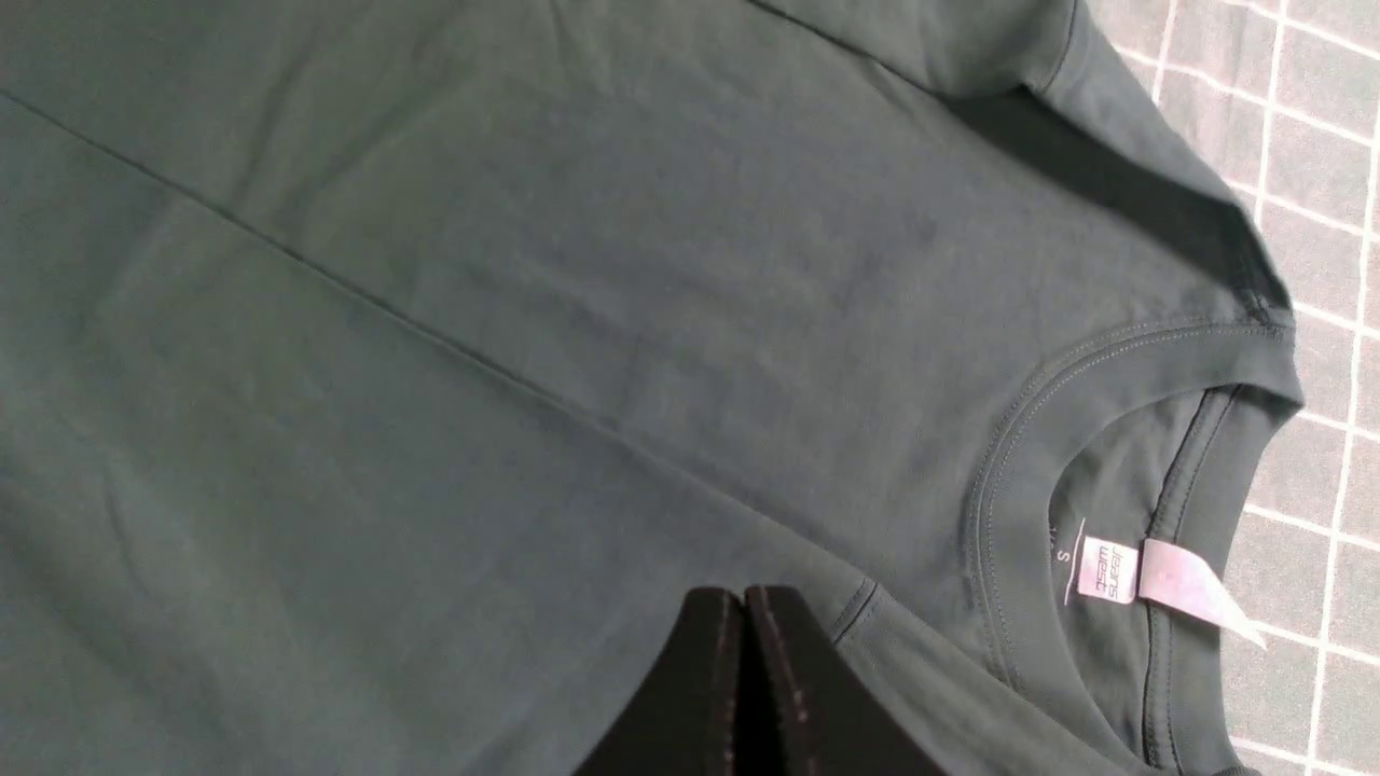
is the white label at pixel column 1121, row 572 thinner than 1 cm across
A. Yes
B. No
B

